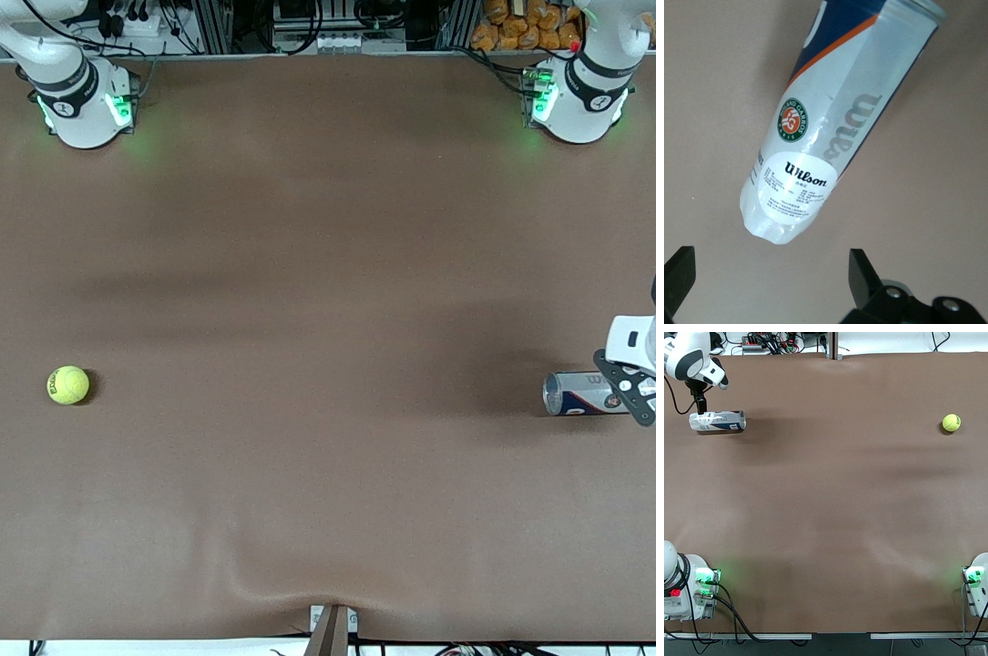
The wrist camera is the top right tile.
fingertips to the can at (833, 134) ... Right by 0.040 meters, then up by 0.081 meters, then forward by 0.018 meters
